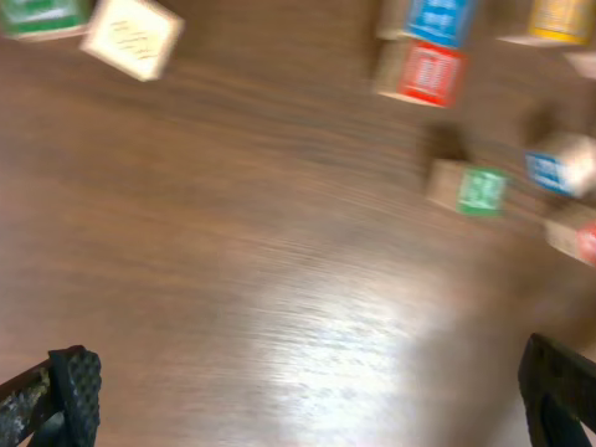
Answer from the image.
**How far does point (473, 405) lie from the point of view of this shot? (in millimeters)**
383 mm

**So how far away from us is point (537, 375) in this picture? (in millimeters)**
83 mm

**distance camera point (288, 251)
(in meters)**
0.273 m

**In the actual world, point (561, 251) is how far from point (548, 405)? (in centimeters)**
31.4 cm

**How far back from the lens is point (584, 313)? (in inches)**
15.1 in

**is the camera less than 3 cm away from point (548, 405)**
no

